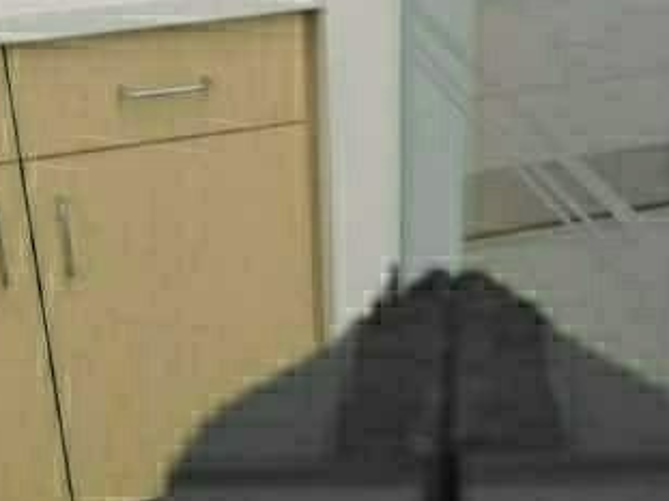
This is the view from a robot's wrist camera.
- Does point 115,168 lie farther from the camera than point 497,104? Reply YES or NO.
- YES
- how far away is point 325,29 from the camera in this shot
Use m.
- about 1.53 m
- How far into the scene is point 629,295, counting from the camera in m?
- about 1.07 m
